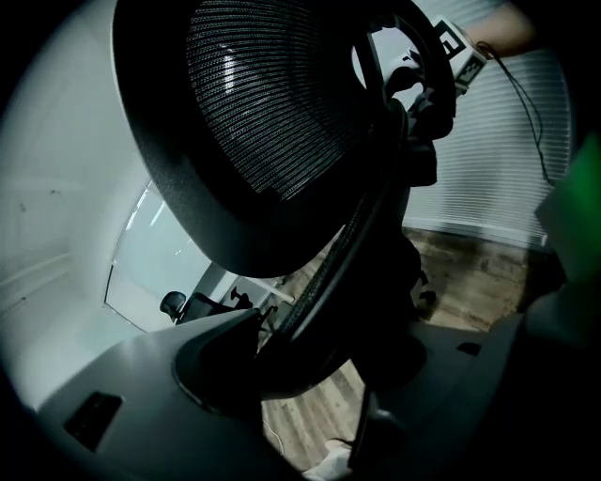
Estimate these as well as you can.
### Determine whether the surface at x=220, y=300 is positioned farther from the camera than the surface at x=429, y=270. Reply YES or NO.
YES.

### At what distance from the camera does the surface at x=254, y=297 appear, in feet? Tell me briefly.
That's 7.0 ft.

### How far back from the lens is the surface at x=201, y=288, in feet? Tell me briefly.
Estimated at 5.8 ft.

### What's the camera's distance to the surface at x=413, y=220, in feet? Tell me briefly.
Its depth is about 3.3 ft.

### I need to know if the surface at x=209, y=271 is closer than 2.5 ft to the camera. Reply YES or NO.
NO.

